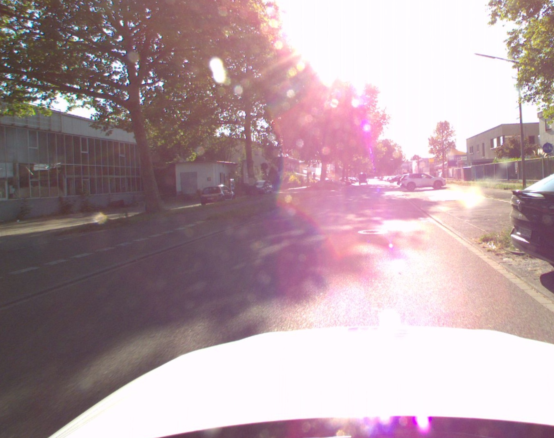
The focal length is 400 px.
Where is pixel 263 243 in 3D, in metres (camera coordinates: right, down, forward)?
(-0.23, 0.59, 10.66)

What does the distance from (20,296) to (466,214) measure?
1271cm

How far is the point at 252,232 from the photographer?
13606 mm

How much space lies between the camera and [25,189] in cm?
3298

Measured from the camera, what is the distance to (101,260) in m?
10.0

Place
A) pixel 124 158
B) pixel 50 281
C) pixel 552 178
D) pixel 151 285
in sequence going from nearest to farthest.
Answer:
pixel 552 178
pixel 151 285
pixel 50 281
pixel 124 158

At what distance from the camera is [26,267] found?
9.60 meters

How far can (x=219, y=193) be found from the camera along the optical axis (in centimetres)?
3208

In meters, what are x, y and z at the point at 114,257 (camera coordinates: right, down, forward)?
(-3.50, 0.81, 10.39)

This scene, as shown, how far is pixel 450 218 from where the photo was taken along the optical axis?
13.0 metres

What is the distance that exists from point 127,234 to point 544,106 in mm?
20648

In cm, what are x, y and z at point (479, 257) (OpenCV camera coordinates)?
(378, 76, 688)

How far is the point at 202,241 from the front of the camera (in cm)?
1226

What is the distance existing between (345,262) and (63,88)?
53.9 feet

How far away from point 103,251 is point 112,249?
29 centimetres

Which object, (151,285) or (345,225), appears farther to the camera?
(345,225)

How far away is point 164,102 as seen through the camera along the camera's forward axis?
28.8 m

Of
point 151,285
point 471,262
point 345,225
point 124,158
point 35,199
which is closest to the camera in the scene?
point 471,262

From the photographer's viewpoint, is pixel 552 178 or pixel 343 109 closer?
pixel 552 178

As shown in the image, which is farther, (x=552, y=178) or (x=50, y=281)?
(x=50, y=281)

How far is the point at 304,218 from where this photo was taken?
55.1ft

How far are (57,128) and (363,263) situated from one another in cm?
3456

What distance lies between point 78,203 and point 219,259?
32.5m
